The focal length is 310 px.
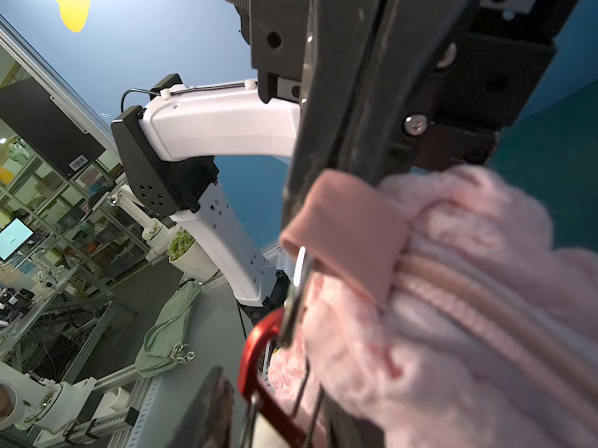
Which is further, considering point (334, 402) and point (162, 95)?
point (162, 95)

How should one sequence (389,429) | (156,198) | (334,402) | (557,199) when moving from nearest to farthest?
(389,429) < (334,402) < (156,198) < (557,199)

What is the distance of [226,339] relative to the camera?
746mm

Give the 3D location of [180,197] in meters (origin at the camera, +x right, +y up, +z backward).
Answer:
(-0.155, 0.033, -0.396)

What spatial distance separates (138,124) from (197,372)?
0.579 m

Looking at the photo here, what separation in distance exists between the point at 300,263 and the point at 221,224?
0.405 m

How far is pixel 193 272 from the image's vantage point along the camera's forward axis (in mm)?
989

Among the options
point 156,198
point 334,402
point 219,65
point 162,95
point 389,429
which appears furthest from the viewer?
point 219,65

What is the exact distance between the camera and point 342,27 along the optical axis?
0.253 feet

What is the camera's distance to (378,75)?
73 mm

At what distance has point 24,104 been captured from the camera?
0.716 metres

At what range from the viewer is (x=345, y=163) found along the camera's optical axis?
69 mm

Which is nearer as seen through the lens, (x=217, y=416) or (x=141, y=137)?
(x=217, y=416)

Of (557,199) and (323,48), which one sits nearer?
(323,48)

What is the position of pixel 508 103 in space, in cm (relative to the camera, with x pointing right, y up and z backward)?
(7.7, 4.2, -12.2)

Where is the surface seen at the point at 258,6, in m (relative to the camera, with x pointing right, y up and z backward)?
(-0.015, 0.077, -0.114)

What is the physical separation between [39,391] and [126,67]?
838 millimetres

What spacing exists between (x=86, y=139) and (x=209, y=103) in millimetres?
730

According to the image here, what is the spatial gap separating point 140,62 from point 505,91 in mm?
773

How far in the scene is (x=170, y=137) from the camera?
1.118 ft

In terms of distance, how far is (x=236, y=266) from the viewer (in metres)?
0.480

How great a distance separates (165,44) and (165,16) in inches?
2.02

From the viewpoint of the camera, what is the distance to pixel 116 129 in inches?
13.58
